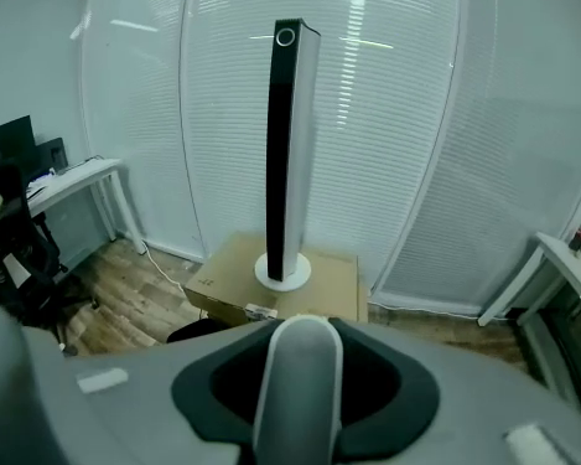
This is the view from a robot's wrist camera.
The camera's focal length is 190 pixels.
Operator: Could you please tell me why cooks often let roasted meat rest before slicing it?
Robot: Resting helps the meat keep more of its juices when it is cut.
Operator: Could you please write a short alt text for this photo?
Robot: A tall black and white tower appliance stands on a cardboard box in an office with closed white blinds.
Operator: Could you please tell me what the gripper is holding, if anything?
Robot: The gripper doesn't appear to be holding anything.
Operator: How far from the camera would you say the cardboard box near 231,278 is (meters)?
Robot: Around 0.769 meters.
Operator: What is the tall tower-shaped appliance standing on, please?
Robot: On a cardboard box
